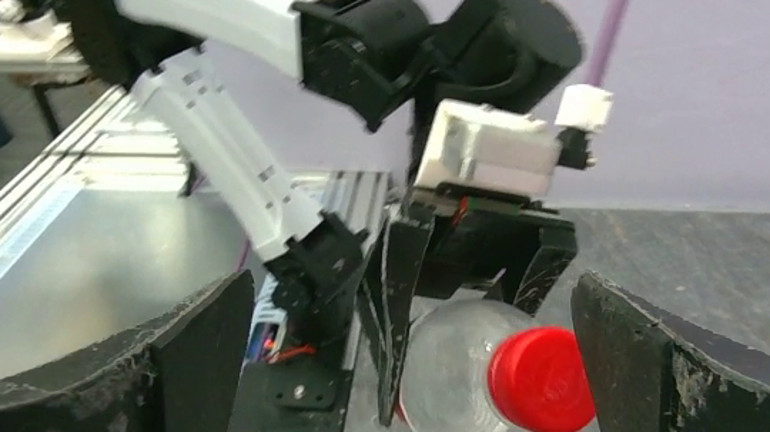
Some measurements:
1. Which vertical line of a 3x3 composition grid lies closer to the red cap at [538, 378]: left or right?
right
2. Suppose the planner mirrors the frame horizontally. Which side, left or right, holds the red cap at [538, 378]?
left
